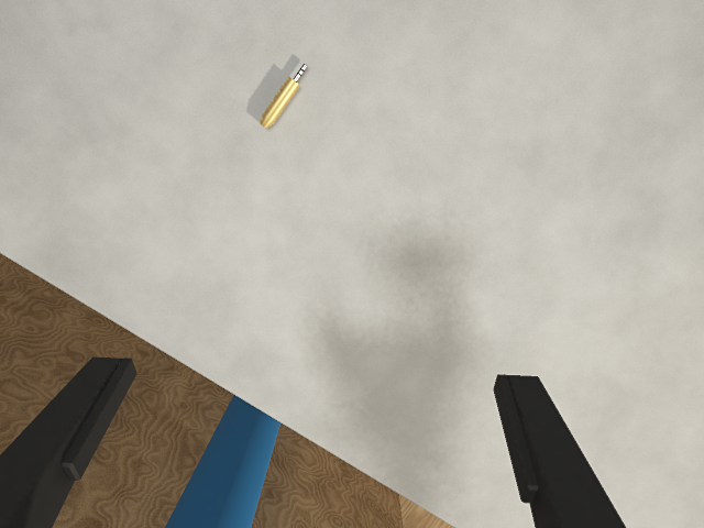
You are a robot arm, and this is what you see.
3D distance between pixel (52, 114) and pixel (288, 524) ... 25 in
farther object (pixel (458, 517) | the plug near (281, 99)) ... Pixel (458, 517)
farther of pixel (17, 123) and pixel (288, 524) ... Pixel (288, 524)
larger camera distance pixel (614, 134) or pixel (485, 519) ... Pixel (485, 519)
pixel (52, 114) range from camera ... 14 in
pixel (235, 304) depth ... 15 in
